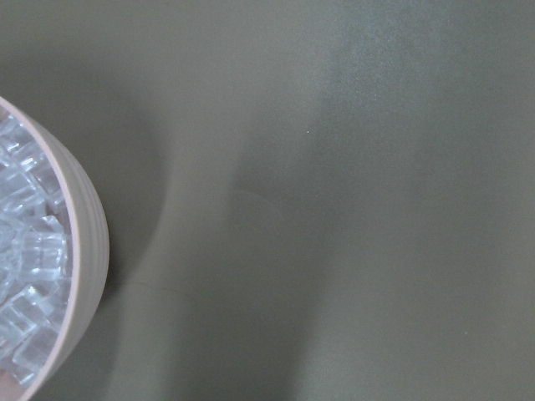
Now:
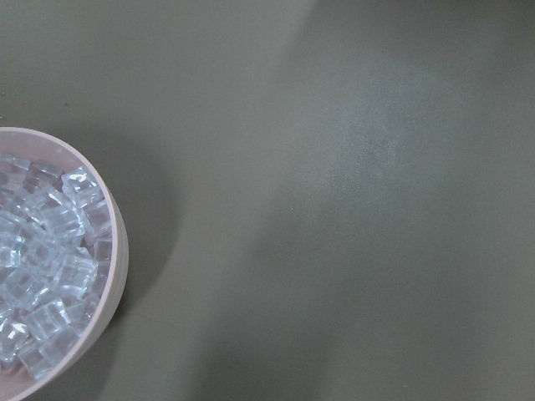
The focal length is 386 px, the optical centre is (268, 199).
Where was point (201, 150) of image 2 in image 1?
[178, 66]
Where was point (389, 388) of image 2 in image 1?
[449, 336]
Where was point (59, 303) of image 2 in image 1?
[31, 292]
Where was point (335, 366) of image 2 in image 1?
[381, 317]
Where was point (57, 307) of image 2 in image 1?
[27, 298]
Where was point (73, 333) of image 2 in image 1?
[51, 330]
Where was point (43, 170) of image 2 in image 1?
out of view
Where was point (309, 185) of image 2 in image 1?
[327, 96]
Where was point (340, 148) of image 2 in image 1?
[364, 37]
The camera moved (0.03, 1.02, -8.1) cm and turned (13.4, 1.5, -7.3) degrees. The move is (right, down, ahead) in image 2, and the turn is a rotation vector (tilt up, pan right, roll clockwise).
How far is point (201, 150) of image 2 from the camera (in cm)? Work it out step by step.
In image 1: (178, 66)
Lens distortion: small
With the camera's turn undone = (178, 66) rotated by (-13.4, -1.5, 7.3) degrees = (184, 150)
Shift in x = 184 - 201 = -17 px
Pixels from centre = 184 - 268 = -84 px
Depth = (focal length * move right - pixels from centre * move ahead) / shift = (386 * 0.03 - (-84) * (-8.1)) / (-17) = (11.58 - 680.4) / (-17) = -668.82 / (-17) = 39.3 cm
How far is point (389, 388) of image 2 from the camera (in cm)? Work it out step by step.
In image 1: (449, 336)
Lens distortion: small
With the camera's turn undone = (449, 336) rotated by (-13.4, -1.5, 7.3) degrees = (432, 472)
Shift in y = 472 - 388 = 84 px
Pixels from centre = 472 - 199 = 273 px
Depth = (focal length * move down - pixels from centre * move ahead) / shift = (386 * 1.02 - 273 * (-8.1)) / 84 = (393.72 - (-2211.3)) / 84 = 2605.02 / 84 = 31.0 cm
